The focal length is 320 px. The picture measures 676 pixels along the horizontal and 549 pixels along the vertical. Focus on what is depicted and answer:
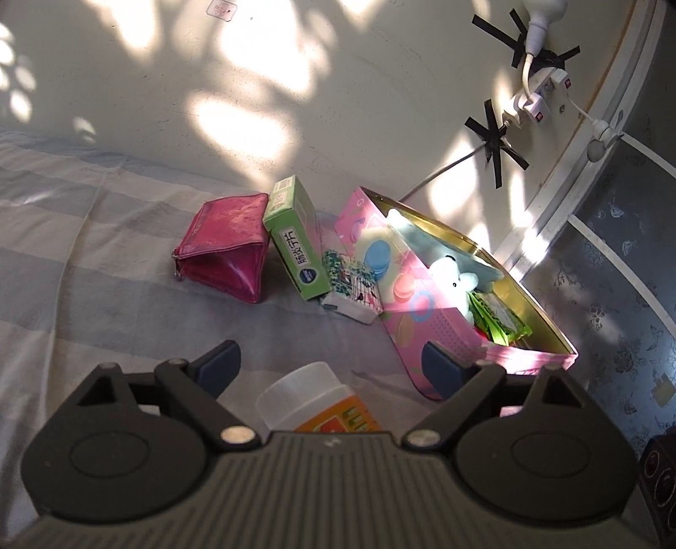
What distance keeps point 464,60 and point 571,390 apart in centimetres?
50.1

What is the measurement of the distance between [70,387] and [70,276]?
8.2 centimetres

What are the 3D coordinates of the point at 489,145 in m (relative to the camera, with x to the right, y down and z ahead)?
(0.294, -0.235, 0.497)

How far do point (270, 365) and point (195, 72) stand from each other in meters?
0.340

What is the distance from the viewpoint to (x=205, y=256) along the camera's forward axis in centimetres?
22.2

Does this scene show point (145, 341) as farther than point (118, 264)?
No

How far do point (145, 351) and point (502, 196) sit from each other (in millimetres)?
694

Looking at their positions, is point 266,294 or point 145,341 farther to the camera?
point 266,294

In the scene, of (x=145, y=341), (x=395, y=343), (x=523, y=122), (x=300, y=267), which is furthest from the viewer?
(x=523, y=122)

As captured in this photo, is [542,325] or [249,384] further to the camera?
[542,325]

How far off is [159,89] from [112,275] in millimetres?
259

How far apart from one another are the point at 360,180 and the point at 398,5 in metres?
0.280

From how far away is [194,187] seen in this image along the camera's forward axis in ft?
1.121

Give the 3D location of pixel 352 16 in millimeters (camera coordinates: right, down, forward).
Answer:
(28, -325, 303)

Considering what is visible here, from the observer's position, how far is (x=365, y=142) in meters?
0.437

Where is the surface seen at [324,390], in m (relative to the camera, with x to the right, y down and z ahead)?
(-0.003, 0.051, 0.130)

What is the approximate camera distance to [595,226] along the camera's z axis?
21.19 inches

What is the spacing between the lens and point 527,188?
2.020ft

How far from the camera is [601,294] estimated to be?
1.674 feet

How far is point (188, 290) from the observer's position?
0.209 metres

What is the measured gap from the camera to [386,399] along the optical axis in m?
0.220

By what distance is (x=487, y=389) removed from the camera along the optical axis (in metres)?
0.078

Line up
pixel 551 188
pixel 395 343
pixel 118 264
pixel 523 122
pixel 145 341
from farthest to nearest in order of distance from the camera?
pixel 551 188 → pixel 523 122 → pixel 395 343 → pixel 118 264 → pixel 145 341
